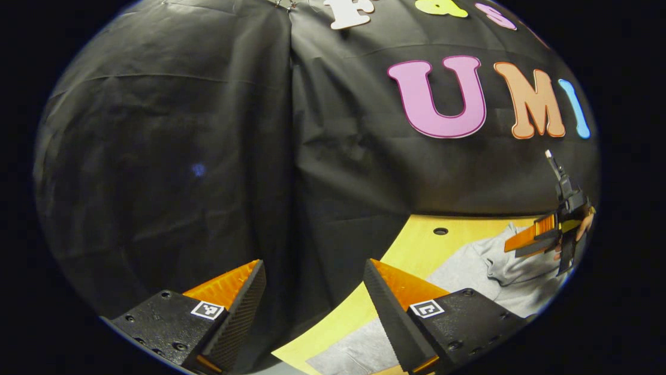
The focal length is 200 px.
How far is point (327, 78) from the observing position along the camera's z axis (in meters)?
0.600

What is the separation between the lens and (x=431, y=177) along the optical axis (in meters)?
0.592

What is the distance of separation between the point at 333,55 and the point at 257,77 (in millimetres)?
328

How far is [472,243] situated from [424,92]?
0.536m

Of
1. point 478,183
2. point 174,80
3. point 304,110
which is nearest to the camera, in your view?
point 174,80

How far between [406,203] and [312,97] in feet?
1.849

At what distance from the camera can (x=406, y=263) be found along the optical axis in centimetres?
42.7

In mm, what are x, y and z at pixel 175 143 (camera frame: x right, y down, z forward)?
(-332, -104, 294)

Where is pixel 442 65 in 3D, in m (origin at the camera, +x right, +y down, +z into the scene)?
(0.373, -0.439, 0.428)

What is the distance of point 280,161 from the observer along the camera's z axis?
1.879 ft

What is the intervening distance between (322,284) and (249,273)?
0.796 m

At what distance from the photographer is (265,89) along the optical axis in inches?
19.07

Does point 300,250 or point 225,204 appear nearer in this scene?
point 225,204

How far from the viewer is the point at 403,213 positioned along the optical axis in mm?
686

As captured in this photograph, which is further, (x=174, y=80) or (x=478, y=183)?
(x=478, y=183)

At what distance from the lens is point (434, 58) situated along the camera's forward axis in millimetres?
430

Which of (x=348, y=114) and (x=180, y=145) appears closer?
(x=180, y=145)

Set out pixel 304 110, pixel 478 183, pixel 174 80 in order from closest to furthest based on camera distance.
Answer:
pixel 174 80, pixel 478 183, pixel 304 110

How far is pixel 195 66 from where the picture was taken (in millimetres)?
284

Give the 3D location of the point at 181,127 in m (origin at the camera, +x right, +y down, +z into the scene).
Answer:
(-0.325, -0.146, 0.301)

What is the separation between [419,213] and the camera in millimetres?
675

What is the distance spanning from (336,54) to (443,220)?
799 mm

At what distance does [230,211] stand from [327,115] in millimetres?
481
